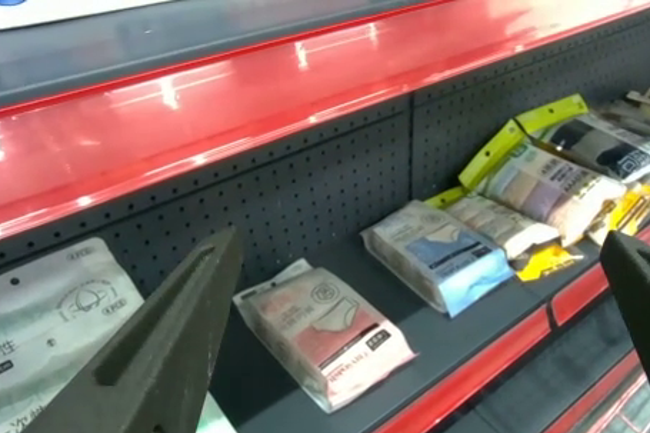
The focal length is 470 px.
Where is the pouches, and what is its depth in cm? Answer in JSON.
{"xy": [326, 336], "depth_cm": 52.2}
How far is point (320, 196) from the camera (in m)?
0.658
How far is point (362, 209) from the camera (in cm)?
71.3
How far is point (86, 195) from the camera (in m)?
0.165
